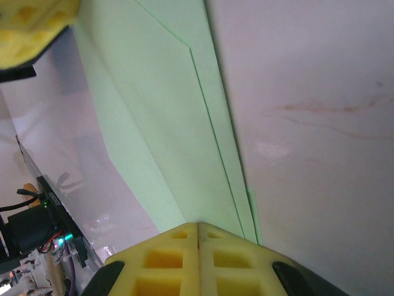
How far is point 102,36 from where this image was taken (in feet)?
0.347

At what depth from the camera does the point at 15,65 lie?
0.119 m

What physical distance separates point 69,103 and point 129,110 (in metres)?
0.092

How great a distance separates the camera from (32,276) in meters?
1.169

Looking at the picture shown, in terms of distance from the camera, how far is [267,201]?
6.6 centimetres

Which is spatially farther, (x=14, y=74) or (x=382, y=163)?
(x=14, y=74)

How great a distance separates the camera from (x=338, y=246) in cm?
5.5

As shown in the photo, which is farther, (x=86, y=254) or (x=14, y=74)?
(x=86, y=254)

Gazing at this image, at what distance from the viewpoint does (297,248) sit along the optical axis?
6.4 centimetres

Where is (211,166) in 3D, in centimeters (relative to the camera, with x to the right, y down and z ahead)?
(0.5, 0.6, 7.9)

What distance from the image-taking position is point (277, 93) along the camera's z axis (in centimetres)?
5.4

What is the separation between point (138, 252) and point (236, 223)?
3.2 centimetres

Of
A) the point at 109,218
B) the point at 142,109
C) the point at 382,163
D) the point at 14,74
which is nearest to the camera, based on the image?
the point at 382,163

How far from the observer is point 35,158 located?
0.446m

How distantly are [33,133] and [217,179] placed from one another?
1.276ft

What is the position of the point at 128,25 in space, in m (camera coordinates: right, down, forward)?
(-0.025, -0.045, 0.089)

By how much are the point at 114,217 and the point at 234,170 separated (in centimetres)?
13.9

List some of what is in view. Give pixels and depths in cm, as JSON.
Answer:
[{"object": "folded layers", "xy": [154, 117], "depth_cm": 9.6}]
